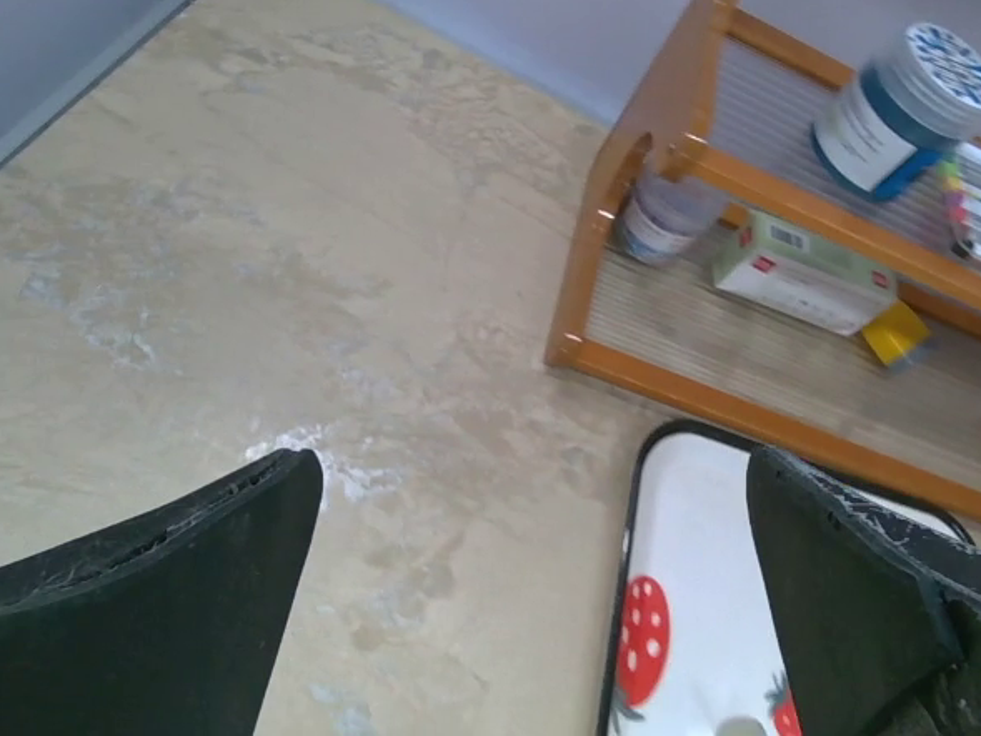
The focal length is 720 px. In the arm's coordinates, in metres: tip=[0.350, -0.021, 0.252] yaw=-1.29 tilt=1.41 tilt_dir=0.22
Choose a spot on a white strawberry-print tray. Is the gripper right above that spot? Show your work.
White strawberry-print tray: pixel (695, 676)
Spot straight below the gripper: (364, 643)
Error right in the image ≈ 0.177 m
Error up in the image ≈ -0.007 m
Image right, in the arm's axes = (cos(yaw), sin(yaw)) = (cos(-1.29), sin(-1.29)) = (0.277, -0.961)
Image up, in the arm's axes = (-sin(yaw), cos(yaw)) = (0.961, 0.277)
Move = error right × image right + error up × image up = 0.177 × (0.277, -0.961) + (-0.007) × (0.961, 0.277) = (0.042, -0.172) m
Goal = tip + move = (0.350, -0.021) + (0.042, -0.172) = (0.392, -0.193) m
Length of the move = √(0.042² + (-0.172)²) = 0.177 m
Lined up (within 0.02 m)? 0.177 ≥ 0.02, so no
